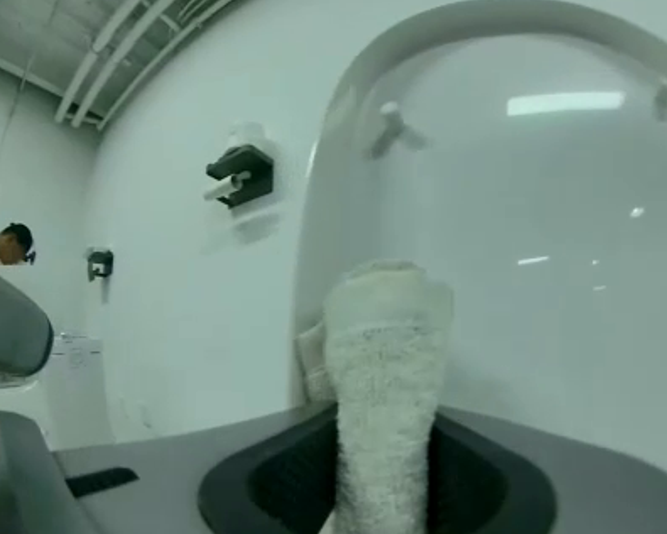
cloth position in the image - <382, 428>
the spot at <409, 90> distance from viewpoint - 202 millimeters.
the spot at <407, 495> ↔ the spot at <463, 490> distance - 22 millimeters.
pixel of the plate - Not found.
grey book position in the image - Not in the image.
